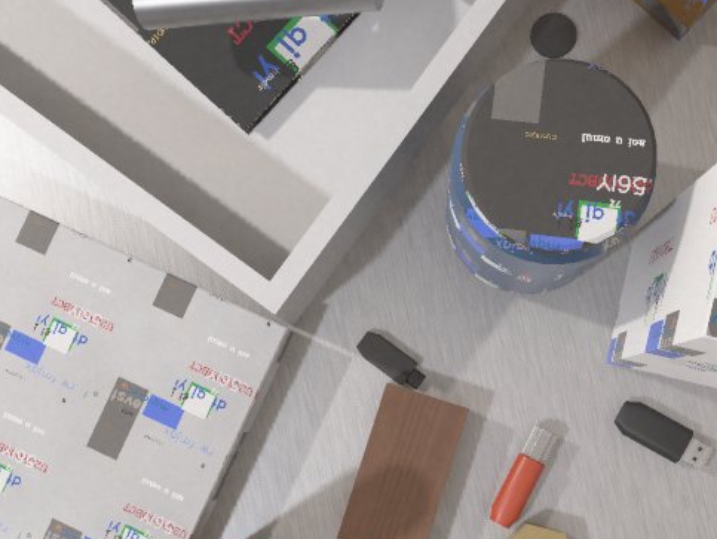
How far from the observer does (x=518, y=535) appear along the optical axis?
0.588m

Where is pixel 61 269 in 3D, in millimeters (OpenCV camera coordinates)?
(-142, 0, 599)

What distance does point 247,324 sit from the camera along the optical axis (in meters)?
0.591

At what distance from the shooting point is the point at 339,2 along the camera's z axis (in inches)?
21.51

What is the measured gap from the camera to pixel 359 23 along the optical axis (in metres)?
0.634

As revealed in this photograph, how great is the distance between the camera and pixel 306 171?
0.627 meters

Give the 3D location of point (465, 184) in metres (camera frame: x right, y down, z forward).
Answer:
(0.041, -0.032, 0.480)

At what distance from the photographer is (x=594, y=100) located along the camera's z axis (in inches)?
18.68

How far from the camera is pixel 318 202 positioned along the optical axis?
62.5cm

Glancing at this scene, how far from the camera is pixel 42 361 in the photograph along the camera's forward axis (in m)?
0.594

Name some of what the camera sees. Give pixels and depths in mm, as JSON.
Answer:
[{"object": "plug", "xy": [521, 478], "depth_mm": 593}, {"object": "USB stick", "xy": [661, 434], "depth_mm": 597}]
